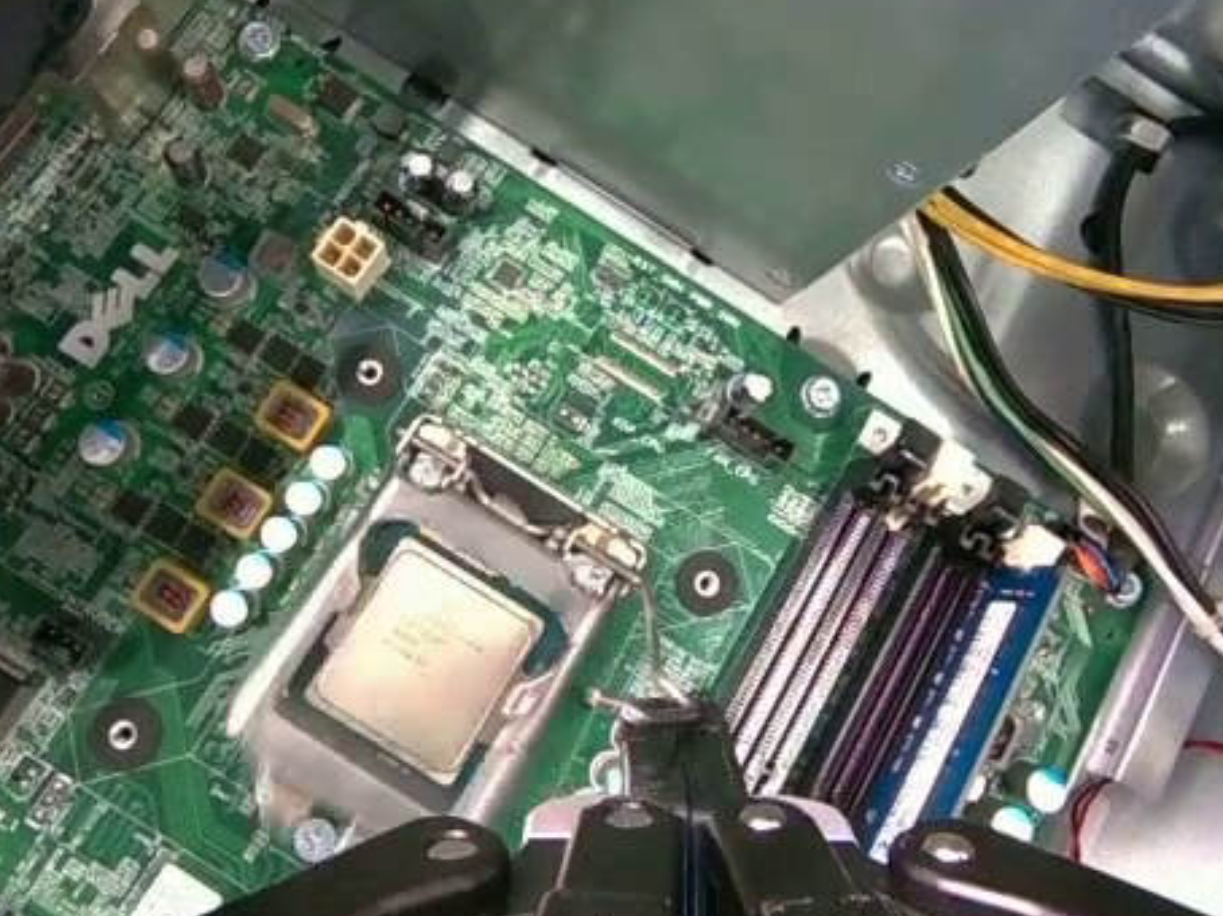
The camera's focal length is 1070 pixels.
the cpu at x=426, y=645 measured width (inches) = 1.2
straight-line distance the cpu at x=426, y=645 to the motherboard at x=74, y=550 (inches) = 2.6
